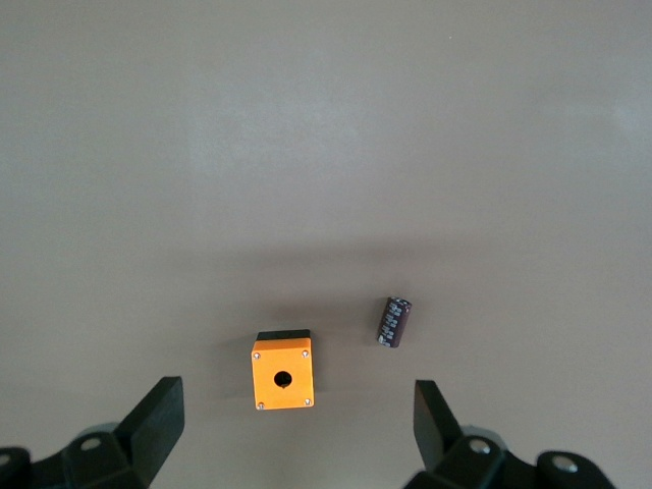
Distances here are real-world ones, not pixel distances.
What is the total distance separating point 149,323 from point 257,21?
0.40m

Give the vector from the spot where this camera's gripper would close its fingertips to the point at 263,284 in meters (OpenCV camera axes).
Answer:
(-0.075, -0.009, 0.354)

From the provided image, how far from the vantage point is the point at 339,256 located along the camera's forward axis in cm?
51.7

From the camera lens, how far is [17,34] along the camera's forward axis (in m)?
0.45

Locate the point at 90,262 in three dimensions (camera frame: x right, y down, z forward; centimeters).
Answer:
(-30.4, 2.1, 50.0)

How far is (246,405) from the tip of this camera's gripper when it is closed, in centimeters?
42.7

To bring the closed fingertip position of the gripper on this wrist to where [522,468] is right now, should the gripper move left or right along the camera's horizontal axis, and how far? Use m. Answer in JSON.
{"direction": "right", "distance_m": 0.062}

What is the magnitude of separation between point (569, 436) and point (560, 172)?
1.277ft

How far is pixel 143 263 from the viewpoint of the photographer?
0.50 m

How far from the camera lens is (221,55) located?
1.532ft

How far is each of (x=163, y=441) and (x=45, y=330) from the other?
0.49 metres

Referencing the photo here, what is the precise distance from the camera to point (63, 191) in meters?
0.48

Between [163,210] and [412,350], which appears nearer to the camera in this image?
[163,210]

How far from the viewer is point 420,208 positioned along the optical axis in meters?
0.51

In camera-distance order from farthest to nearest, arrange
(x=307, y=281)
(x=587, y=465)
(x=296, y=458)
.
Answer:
1. (x=296, y=458)
2. (x=307, y=281)
3. (x=587, y=465)

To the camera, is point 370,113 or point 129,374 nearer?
point 370,113

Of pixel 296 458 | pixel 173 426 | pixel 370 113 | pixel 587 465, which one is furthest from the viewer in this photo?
pixel 296 458

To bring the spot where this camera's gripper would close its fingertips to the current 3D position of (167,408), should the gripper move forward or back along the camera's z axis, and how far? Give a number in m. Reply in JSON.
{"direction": "back", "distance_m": 0.029}

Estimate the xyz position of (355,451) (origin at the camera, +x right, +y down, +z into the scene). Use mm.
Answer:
(38, 297, 566)

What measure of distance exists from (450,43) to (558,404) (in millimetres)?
524

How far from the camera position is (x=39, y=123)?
0.47m

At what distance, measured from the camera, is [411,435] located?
1.858ft

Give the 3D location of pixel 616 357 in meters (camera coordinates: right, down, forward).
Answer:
(0.416, 0.160, 0.563)

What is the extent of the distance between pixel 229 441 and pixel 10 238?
0.39m

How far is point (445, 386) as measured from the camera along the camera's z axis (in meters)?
0.56

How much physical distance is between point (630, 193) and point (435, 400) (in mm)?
554
